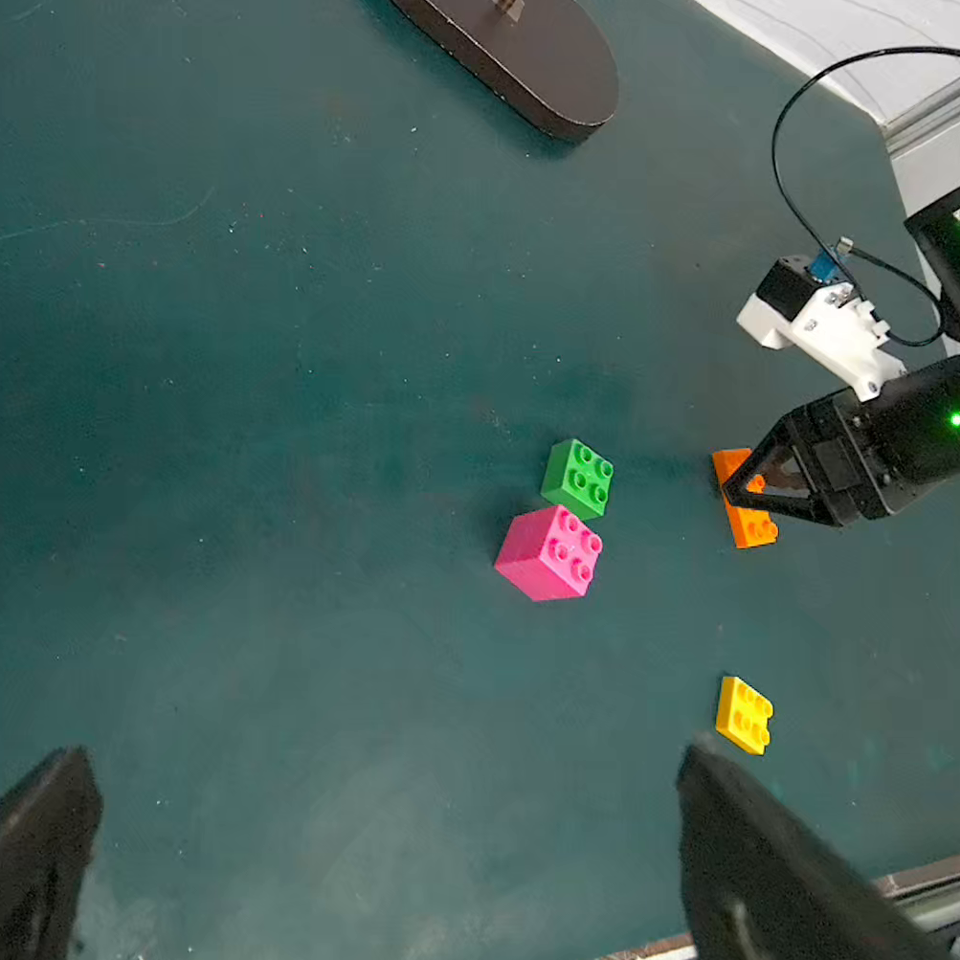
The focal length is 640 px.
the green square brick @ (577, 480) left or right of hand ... Right
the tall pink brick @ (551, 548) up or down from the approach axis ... Down
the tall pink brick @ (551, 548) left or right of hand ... Right
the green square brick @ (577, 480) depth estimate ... 0.352 meters
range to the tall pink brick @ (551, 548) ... 0.310 meters
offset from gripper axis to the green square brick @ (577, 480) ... 0.100 meters right, then 0.095 meters down
